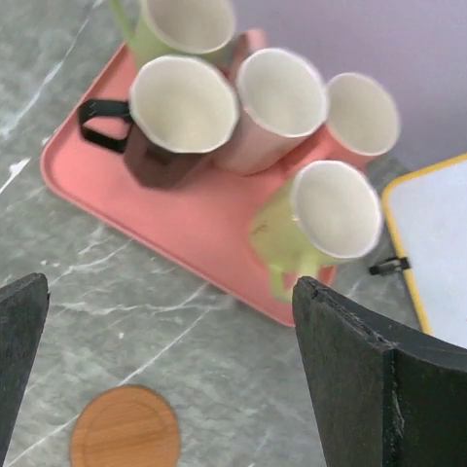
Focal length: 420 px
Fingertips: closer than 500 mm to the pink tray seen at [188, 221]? yes
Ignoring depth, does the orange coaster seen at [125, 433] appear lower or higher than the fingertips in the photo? lower
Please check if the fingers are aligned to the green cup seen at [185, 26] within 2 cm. no
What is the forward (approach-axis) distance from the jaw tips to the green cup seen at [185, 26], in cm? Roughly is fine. around 30 cm
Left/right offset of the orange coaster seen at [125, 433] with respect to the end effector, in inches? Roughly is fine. left: 2 in
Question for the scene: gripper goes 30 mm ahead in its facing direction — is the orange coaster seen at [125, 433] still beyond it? no
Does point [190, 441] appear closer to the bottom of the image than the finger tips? yes
